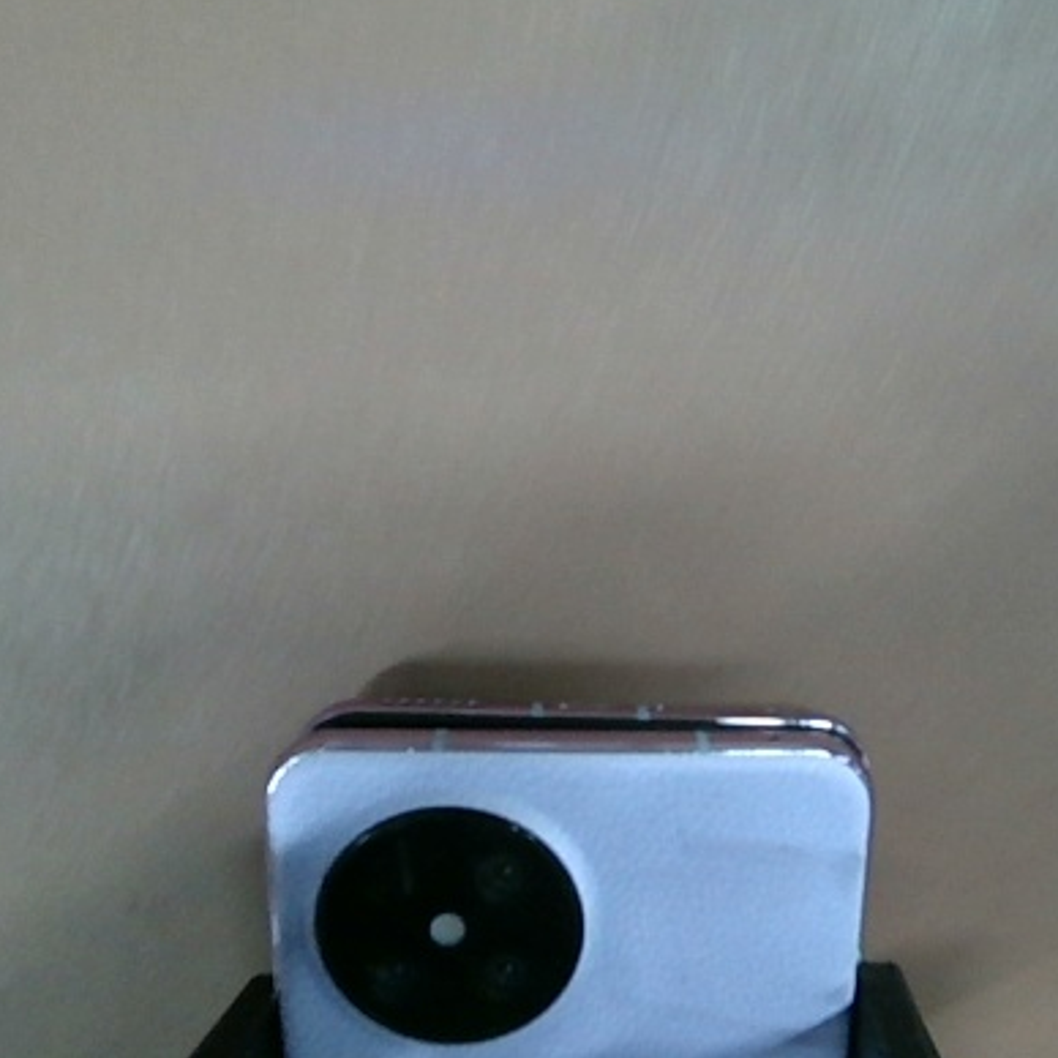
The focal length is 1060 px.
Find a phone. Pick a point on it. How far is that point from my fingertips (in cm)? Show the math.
Where the fingertips would meet: at (575, 999), depth ≈ 16.4 cm
Phone: at (568, 925), depth ≈ 13.0 cm
Ahead = object depth − fingertip depth = 13.0 − 16.4 = -3.4 cm
Right of the fingertips ≈ 0.1 cm
Down from the fingertips ≈ -2.2 cm
Straight-line distance = √(ahead² + right² + down²) = √((-3.4)² + 0.1² + (-2.2)²) = 4.1 cm
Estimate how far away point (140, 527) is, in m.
0.14
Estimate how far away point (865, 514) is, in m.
0.14
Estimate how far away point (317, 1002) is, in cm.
13.2
